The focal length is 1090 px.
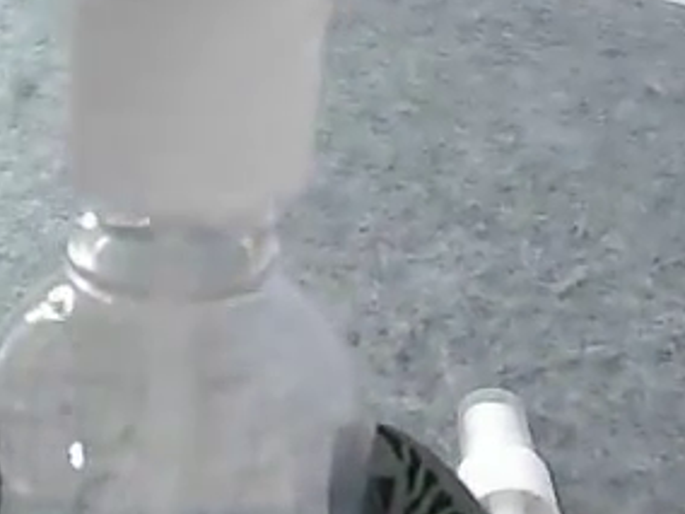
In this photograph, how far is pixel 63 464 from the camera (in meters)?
0.104

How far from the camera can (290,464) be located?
10.8 cm

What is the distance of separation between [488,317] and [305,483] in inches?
10.50

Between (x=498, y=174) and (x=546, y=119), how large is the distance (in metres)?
0.040

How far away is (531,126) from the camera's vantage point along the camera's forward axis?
451 mm

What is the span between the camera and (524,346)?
36.0 cm

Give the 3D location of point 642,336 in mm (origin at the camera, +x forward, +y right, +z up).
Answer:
(367, 94, -25)

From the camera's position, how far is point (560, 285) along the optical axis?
1.263 ft

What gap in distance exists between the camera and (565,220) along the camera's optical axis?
41.0 centimetres

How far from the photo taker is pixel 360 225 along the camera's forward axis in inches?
16.05

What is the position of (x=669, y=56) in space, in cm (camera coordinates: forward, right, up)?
(48.2, 13.5, 8.4)

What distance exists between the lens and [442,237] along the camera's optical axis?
0.403 m

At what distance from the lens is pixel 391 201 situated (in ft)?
1.375

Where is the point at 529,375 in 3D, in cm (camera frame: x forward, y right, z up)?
(34.9, 5.6, -3.6)
